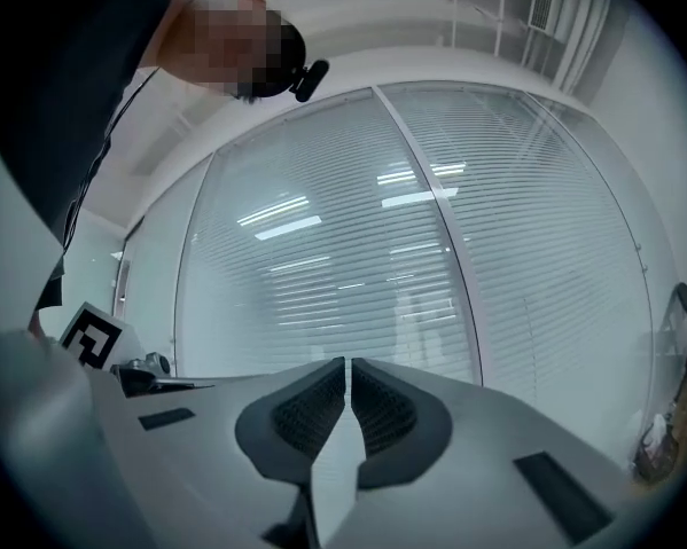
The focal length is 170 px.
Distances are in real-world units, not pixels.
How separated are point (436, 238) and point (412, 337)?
0.249 m

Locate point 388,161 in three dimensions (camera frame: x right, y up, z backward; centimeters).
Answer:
(14.6, 37.2, -49.6)

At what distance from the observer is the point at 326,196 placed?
1.704ft

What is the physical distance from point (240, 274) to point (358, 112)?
2.767 feet

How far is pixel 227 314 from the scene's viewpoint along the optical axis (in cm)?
51.0

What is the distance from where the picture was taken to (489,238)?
361mm

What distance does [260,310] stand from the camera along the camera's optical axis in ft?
1.578

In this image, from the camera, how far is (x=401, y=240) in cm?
42.5

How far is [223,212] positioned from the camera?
0.646 metres

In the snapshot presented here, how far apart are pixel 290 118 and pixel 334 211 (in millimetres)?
753

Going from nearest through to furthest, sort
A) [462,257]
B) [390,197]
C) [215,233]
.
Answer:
[462,257]
[390,197]
[215,233]

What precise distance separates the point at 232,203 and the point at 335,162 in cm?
47.2

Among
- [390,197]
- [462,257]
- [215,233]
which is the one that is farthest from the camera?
[215,233]

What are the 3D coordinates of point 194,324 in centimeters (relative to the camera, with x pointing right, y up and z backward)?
(-58.3, -20.0, -54.4)

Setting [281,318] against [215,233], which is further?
[215,233]

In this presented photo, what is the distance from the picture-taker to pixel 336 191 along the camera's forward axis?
51.3 centimetres

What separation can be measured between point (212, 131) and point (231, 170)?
797 millimetres

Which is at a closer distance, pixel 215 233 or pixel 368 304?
pixel 368 304

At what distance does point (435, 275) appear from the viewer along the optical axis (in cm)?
38.3

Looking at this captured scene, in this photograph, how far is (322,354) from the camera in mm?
406

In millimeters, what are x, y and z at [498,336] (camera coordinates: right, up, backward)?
(353, -144, -305)

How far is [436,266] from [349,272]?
8.51 inches
